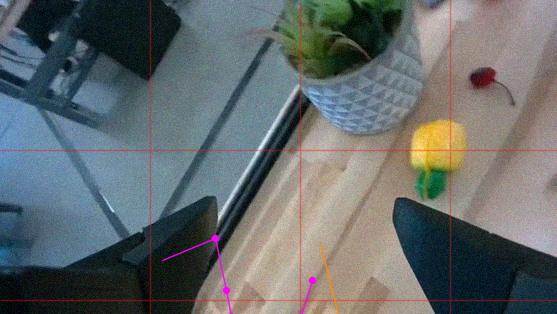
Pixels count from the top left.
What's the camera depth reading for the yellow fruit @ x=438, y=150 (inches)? 10.6
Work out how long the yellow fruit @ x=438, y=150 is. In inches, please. 3.0
